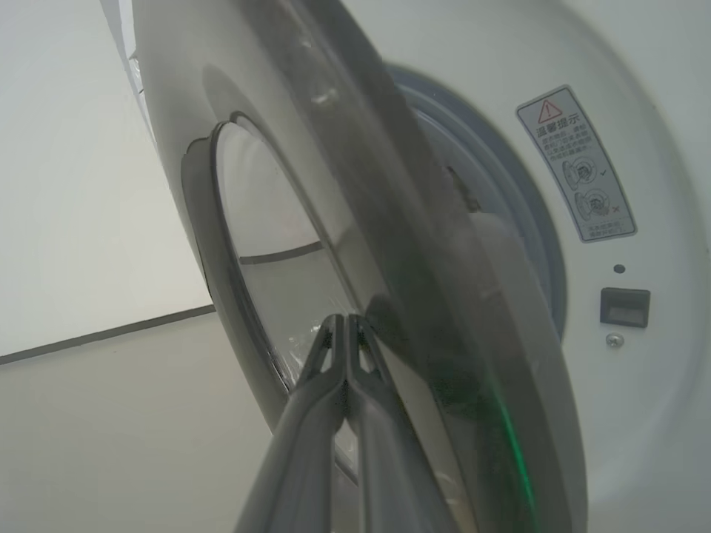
Question: What distance is the surface at (636, 463) from the camera at?
Answer: 0.224 meters

Question: Find the real distance, not the image one, between the surface at (598, 118) and the surface at (602, 191).
Answer: 0.036 meters

Question: If you measured straight from the surface at (688, 109) to the surface at (676, 406) with a ruler, what would you get?
Answer: 0.158 meters

Question: Who's farther from the camera here, the surface at (688, 109) or the surface at (479, 109)?
Answer: The surface at (479, 109)

